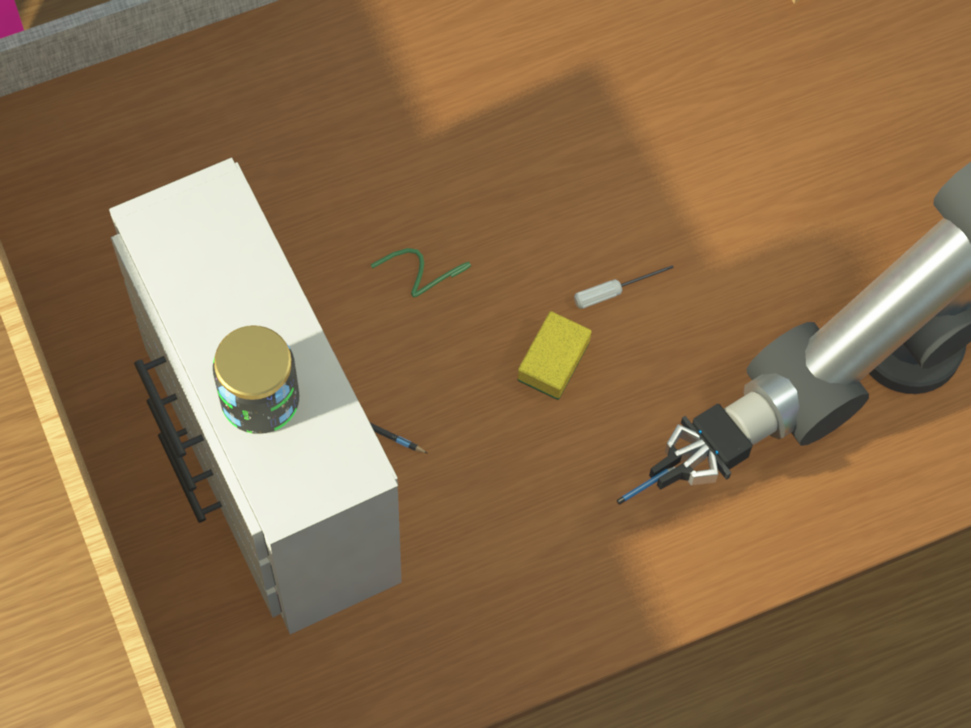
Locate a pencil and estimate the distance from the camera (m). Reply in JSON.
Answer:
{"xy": [396, 438], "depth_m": 2.809}

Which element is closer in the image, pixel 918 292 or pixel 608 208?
pixel 918 292

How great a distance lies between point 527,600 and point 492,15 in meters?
0.85

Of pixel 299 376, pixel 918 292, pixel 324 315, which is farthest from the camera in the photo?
pixel 324 315

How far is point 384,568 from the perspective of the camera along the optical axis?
8.711 feet

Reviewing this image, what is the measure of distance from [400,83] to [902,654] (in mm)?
1295

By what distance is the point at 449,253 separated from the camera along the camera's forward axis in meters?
2.92

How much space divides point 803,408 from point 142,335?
2.771 ft

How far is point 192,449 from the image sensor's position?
109.69 inches

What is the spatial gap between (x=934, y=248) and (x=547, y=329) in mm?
525

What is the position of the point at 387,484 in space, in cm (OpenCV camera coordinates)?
(-10.9, 13.3, 240.0)

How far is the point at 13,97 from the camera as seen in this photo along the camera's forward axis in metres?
3.00

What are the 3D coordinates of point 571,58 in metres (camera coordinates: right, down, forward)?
(0.121, -0.428, 3.040)

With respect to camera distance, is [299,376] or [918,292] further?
[918,292]

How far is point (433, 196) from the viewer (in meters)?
2.95

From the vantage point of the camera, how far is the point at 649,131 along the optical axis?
118.07 inches

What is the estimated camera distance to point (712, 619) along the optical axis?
2736 mm

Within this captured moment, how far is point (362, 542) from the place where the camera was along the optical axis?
8.269 ft
